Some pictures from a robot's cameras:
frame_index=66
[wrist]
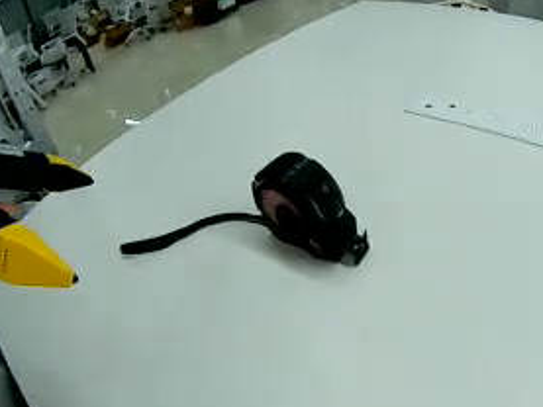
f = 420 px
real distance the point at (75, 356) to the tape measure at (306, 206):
26.5 centimeters
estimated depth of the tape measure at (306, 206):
33.4 centimeters
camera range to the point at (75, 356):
35.3 centimeters
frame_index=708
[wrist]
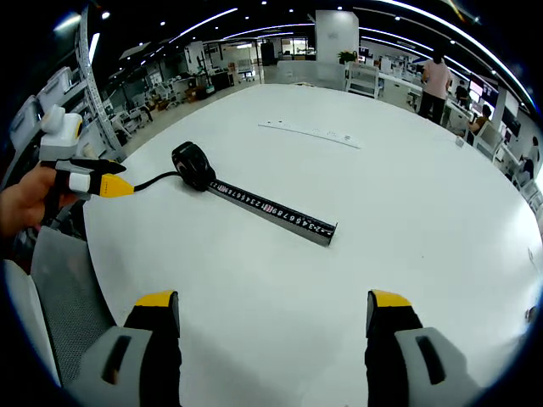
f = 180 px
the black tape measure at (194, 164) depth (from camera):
28.2 centimeters
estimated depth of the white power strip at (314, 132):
43.2 centimeters
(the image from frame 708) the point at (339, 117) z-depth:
50.0 centimeters
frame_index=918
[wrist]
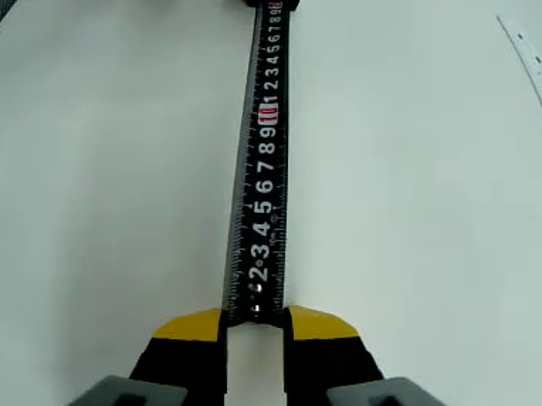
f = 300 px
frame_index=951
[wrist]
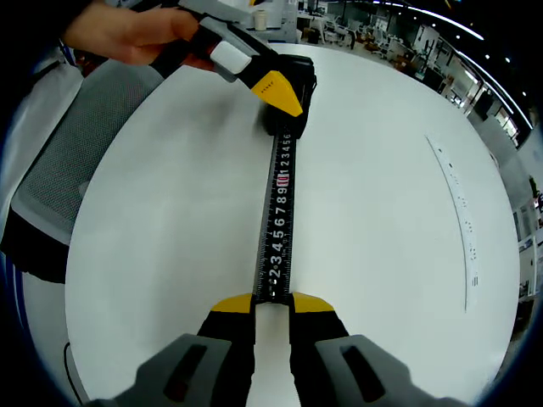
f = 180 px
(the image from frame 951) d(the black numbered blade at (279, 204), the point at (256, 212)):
2.6 centimeters
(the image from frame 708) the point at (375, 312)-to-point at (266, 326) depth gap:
9.4 centimeters
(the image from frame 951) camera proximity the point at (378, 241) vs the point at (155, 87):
the point at (378, 241)
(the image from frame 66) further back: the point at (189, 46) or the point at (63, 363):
the point at (189, 46)
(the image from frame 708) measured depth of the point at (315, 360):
13.8 centimeters
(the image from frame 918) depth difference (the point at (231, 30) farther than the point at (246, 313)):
6.6 centimeters
